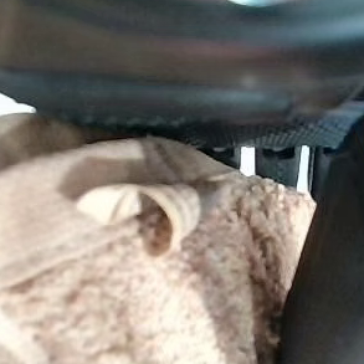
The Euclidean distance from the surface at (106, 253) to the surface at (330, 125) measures 5.1 cm.
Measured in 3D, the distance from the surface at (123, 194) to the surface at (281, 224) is 3.4 cm.
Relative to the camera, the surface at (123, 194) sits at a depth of 8.0 cm.
